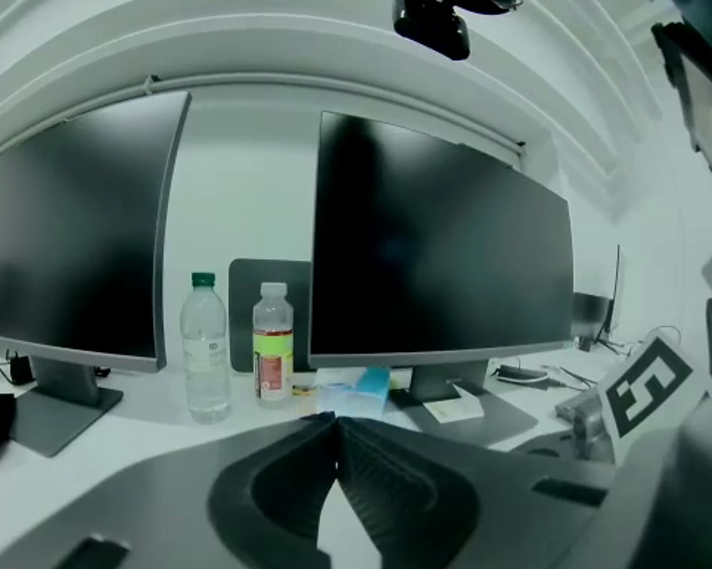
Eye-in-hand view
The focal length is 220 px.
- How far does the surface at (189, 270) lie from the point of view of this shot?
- About 58.3 centimeters.
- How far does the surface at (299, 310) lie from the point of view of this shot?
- About 41.5 centimeters.
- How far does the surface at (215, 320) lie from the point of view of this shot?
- About 25.3 centimeters.
